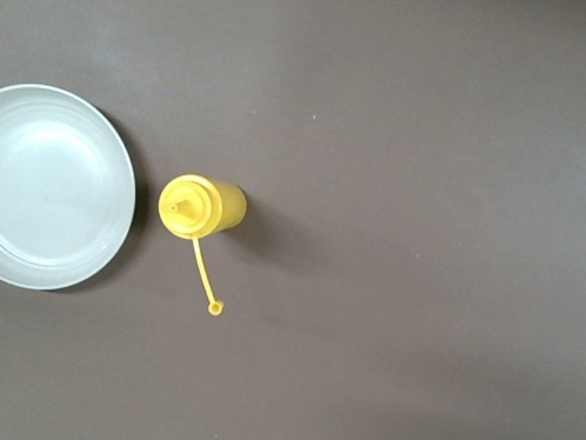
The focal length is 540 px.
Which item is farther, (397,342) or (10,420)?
(10,420)

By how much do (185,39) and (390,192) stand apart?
0.820 ft

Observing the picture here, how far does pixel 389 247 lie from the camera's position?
1.733 feet

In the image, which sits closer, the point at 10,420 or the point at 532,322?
the point at 532,322

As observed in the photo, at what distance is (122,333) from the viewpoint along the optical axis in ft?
1.834

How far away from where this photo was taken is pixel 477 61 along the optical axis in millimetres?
514

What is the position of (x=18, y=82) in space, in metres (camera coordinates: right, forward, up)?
(-0.277, 0.552, 0.139)

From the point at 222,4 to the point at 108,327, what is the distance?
0.346m

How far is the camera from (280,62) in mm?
530

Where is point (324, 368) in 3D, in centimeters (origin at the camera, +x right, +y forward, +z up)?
(3.3, 54.0, -15.4)

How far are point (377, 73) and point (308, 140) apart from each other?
0.090m

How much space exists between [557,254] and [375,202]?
0.606 ft

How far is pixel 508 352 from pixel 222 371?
0.292 metres

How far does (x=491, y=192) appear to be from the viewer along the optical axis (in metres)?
0.518

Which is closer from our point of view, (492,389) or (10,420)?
(492,389)

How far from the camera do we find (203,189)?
1.341 feet

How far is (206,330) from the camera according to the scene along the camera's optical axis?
0.550 m

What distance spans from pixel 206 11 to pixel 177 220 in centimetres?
23.4

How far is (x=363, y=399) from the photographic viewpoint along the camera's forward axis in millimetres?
538

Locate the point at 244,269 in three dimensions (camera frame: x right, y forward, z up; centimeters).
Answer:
(-4.9, 54.3, -5.1)

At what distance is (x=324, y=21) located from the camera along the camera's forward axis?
0.524 metres
